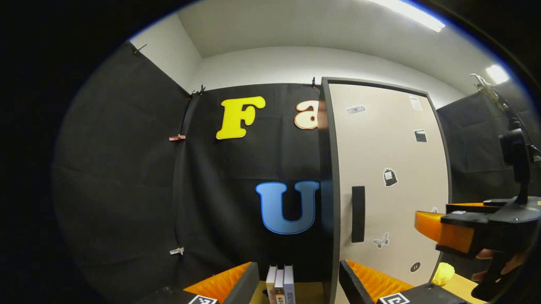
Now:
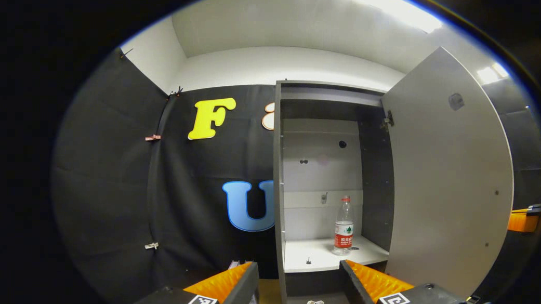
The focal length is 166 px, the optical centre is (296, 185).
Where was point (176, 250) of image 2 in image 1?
[204, 255]
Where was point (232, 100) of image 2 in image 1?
[261, 98]
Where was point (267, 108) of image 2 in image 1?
[299, 107]
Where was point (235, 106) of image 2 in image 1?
[265, 105]
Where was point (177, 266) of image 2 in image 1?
[205, 272]
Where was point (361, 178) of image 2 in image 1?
hidden
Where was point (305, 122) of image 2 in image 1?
hidden
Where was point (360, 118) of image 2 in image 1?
hidden
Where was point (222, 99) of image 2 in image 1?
[250, 97]
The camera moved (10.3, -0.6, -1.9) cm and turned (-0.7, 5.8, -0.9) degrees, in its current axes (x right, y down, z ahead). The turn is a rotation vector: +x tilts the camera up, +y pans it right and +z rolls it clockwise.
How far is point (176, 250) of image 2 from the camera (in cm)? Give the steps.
Match in image 1: (204, 255)
Lens distortion: too large to triangulate
Depth ≈ 73.3 cm
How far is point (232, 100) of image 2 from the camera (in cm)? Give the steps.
Match in image 1: (261, 98)
Lens distortion: too large to triangulate
Depth ≈ 83.5 cm
